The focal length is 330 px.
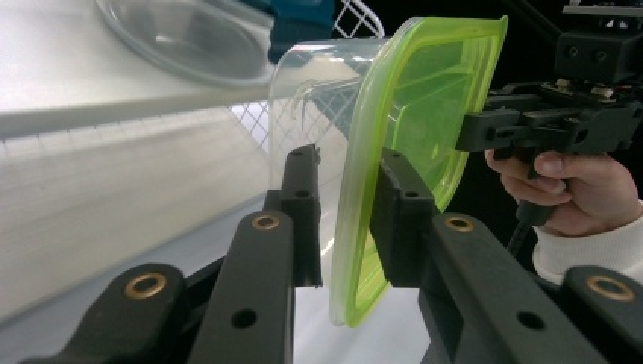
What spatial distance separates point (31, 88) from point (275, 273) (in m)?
0.151

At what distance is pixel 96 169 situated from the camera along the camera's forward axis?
0.332m

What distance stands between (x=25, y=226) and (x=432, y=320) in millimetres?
331

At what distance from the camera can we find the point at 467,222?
0.257 feet

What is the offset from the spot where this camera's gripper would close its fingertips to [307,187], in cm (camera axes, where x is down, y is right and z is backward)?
(-0.1, -1.4, 2.3)

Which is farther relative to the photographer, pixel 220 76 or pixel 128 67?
pixel 220 76

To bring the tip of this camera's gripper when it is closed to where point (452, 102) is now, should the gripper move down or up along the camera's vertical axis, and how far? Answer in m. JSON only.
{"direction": "up", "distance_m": 0.049}

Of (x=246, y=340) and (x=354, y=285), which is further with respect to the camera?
(x=354, y=285)

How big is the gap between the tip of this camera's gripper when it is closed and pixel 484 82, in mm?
136

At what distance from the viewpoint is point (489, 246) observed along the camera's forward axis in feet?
0.228

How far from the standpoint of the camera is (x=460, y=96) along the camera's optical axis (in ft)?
0.632

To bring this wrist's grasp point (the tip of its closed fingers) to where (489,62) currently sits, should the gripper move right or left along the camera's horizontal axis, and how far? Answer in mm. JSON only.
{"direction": "right", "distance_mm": 88}

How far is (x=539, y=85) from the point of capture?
0.252 m

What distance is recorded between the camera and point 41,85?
14.3cm

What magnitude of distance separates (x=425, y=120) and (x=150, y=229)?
0.909 ft

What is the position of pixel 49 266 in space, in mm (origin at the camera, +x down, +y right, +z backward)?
(67, -218, -261)

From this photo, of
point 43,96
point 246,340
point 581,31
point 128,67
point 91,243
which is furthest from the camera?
point 91,243

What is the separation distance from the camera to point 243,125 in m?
0.502

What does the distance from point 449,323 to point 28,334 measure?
1.011 feet

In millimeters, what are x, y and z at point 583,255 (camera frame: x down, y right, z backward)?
(61, 218, -273)

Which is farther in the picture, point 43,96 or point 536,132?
point 536,132

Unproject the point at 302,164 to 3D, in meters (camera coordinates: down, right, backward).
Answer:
(-0.006, -0.006, -0.103)

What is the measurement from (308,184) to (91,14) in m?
0.187

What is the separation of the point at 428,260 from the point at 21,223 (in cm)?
33.2

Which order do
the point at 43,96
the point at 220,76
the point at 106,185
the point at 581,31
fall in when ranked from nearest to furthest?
the point at 43,96, the point at 220,76, the point at 581,31, the point at 106,185

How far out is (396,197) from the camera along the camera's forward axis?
0.278 feet

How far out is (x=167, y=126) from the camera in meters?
0.417
